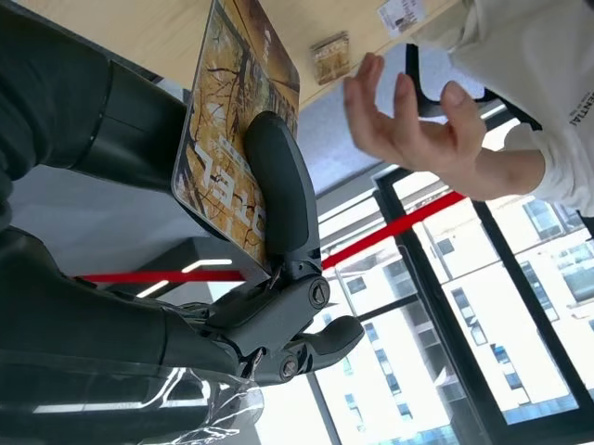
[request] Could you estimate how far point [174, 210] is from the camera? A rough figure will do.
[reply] 2.8 m.
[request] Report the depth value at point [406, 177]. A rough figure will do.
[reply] 3.7 m.
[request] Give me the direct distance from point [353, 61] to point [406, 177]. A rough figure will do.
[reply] 3.2 m.
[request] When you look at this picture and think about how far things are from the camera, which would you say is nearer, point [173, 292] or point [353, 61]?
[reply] Point [353, 61].
